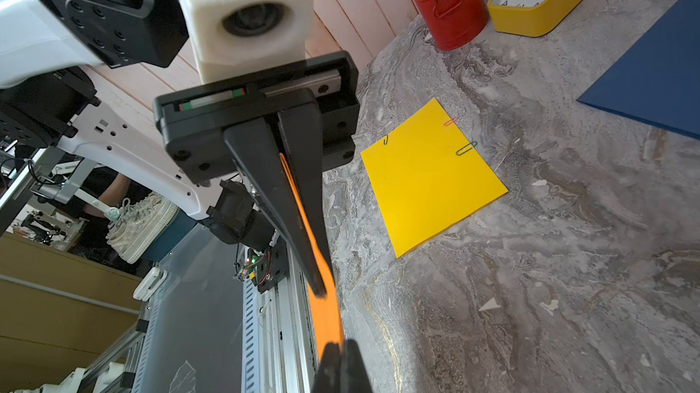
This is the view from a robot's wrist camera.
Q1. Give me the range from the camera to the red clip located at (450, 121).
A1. 17.0 in

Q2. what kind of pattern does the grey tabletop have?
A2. swirly marble-like veins

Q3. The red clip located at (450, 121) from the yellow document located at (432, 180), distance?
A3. 3.7 in

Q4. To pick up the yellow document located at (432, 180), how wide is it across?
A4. 6.0 in

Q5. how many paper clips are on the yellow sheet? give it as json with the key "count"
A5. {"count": 3}

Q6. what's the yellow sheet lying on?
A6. a grey tabletop

